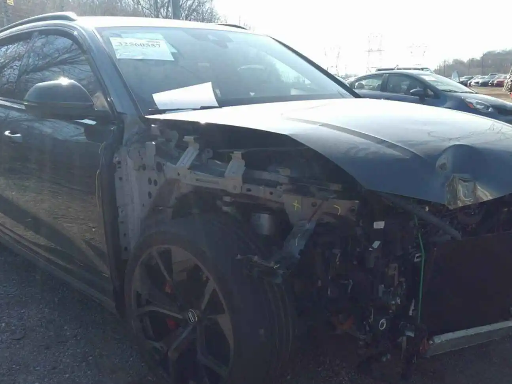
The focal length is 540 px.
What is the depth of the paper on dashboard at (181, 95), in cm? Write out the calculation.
Endpoints: (156, 105), (215, 94)
True span ≈ 31.4 cm
Span in the image = √((215 − 156)² + (105 − 94)²) = 60 px
Distance from the camera = focal length × true span ÷ span in the image = 540 × 31.4 ÷ 60 = 282.6 cm
